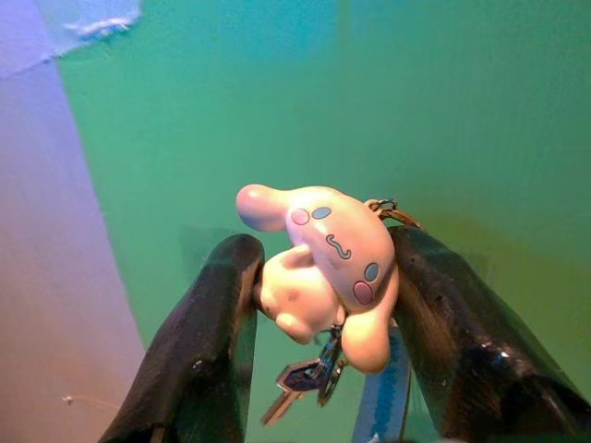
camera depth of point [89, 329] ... 13.2 inches
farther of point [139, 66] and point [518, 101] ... Point [139, 66]
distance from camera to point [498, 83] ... 4.4 inches
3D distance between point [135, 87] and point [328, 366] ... 6.4 inches
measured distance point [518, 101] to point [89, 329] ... 14.4 inches
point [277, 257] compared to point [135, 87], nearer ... Point [277, 257]
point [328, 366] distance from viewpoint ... 4.0 inches
